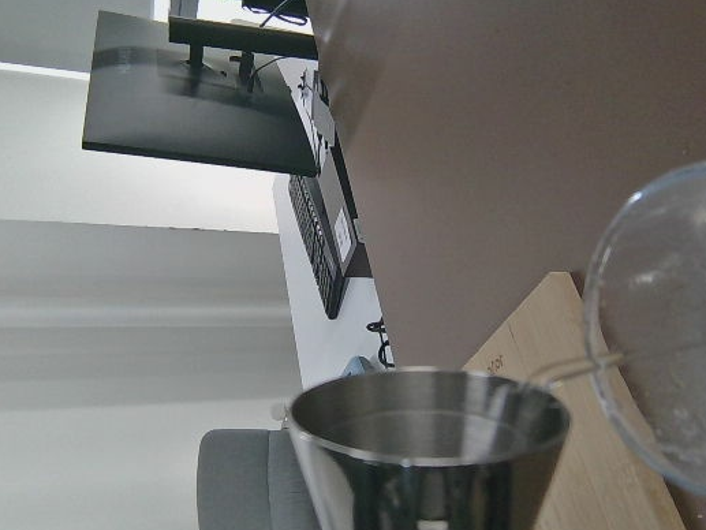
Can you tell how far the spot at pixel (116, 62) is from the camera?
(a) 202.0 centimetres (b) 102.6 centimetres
(b)
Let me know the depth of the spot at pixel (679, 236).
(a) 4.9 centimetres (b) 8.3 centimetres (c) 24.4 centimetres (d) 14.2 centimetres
(d)
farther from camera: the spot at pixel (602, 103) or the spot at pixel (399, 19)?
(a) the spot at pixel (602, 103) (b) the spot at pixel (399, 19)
(b)
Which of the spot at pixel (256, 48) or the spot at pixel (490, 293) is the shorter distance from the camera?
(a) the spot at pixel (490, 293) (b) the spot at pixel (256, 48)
(a)
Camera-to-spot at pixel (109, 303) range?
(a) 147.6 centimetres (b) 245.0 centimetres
(b)
